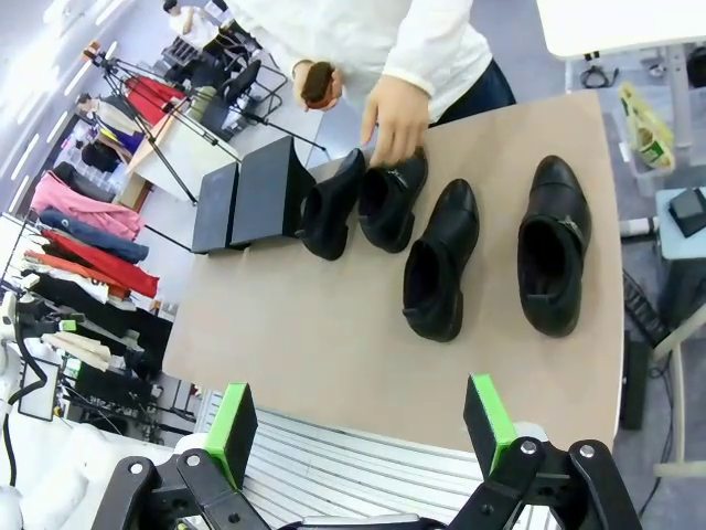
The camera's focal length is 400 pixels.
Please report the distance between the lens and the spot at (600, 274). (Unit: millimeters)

roughly 463 mm

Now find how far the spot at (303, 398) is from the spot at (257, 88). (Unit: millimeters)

roughly 4225 mm

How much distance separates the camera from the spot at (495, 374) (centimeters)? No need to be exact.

roughly 51 cm

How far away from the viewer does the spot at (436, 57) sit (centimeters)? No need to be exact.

roughly 54 cm

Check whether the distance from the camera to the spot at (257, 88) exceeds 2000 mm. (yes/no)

yes

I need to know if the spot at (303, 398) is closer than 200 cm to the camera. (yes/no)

yes

